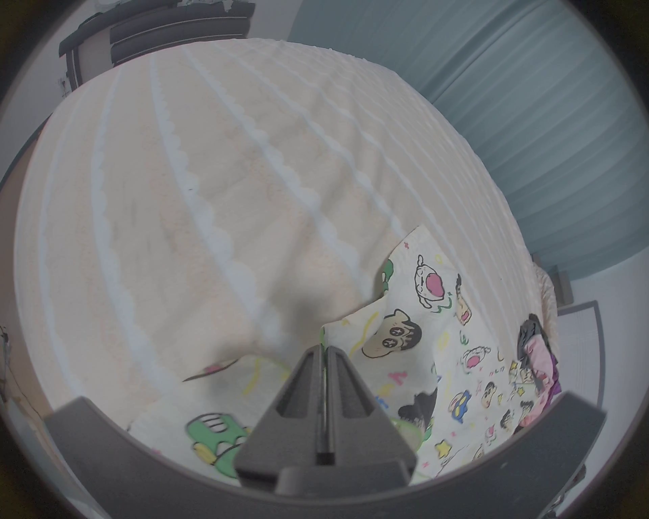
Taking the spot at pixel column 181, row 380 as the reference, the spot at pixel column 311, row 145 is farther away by 3.7 in.
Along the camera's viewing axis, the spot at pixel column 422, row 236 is 7.4 in out.
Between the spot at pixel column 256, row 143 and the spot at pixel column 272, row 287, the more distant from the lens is the spot at pixel column 256, row 143.
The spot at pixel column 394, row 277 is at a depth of 5.5 in.
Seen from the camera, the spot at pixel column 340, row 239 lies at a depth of 5.5 in.
